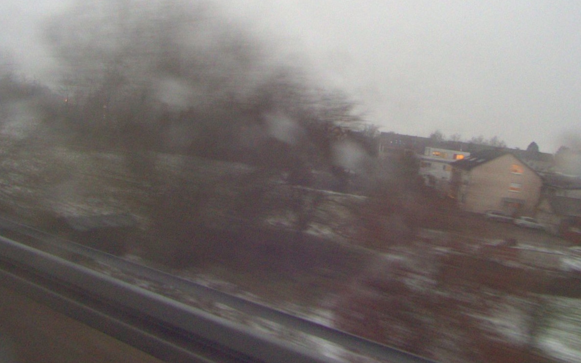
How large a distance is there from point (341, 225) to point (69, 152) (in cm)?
656

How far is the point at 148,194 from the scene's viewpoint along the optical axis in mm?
10821

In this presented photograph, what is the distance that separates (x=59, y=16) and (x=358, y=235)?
8.10m

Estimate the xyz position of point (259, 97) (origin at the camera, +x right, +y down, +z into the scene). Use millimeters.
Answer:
(-682, -1774, 10479)

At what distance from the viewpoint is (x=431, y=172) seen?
1299cm

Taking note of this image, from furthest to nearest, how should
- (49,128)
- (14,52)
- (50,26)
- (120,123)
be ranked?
(14,52)
(120,123)
(49,128)
(50,26)

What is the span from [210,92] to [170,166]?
340 cm

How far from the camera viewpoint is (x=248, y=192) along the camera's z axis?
31.9 feet

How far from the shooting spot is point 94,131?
32.2 feet

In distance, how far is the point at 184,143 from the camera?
34.2ft

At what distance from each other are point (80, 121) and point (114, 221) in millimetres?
2265

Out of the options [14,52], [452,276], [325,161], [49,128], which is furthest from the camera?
[14,52]

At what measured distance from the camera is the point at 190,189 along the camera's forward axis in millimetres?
11599

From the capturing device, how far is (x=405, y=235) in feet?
39.9

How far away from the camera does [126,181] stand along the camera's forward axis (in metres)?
10.6

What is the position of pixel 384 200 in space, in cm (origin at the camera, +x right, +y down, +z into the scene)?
(242, 47, 1256)

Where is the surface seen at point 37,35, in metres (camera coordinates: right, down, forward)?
(-4.68, -2.60, 8.87)

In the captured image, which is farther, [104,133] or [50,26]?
[104,133]

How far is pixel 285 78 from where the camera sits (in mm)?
10287

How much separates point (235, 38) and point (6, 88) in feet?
53.5

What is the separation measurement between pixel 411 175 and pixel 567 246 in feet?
43.2

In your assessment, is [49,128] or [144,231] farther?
[144,231]

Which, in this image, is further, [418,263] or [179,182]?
[418,263]
